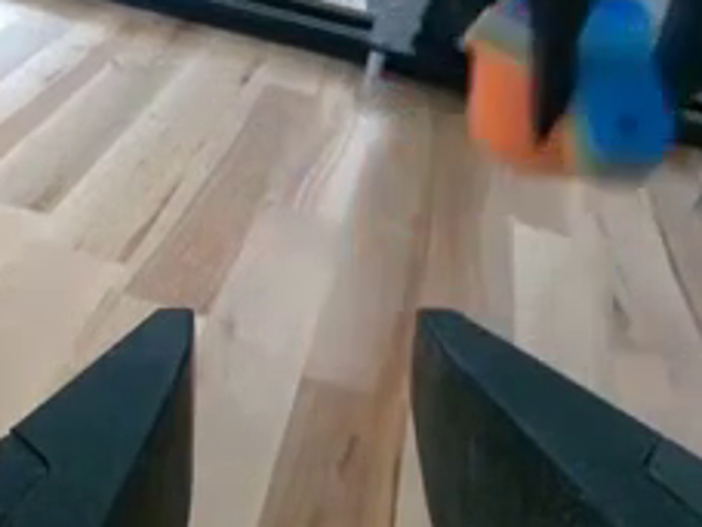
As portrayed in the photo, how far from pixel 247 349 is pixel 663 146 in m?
0.18

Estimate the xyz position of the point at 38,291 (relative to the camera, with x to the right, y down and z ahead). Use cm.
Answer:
(-13.2, 1.2, 41.0)

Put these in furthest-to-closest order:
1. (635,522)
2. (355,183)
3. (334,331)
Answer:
(355,183)
(334,331)
(635,522)

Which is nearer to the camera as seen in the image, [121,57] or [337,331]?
[337,331]

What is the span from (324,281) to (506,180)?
0.654ft

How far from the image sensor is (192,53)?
69.7cm

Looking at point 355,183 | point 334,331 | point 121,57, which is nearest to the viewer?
point 334,331

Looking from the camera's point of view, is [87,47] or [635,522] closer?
[635,522]

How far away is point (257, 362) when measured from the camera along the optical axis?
407 millimetres

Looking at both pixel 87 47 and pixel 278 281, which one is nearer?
pixel 278 281

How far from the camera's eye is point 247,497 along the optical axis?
13.44 inches

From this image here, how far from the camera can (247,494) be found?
34.3 cm

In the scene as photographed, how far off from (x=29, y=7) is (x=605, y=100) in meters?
0.48

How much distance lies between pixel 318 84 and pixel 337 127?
73 millimetres

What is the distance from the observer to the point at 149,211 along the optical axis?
49.0 cm

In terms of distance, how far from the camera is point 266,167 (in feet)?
1.85

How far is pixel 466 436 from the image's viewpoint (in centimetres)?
9.2

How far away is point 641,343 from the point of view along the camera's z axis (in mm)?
494

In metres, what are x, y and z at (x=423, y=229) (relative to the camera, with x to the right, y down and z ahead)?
(0.037, -0.019, 0.544)

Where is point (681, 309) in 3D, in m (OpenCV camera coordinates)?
(0.165, 0.022, 0.532)

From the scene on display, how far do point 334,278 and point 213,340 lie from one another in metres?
0.08

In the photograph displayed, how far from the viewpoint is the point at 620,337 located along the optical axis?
495 mm

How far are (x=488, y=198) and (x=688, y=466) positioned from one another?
52.4 centimetres
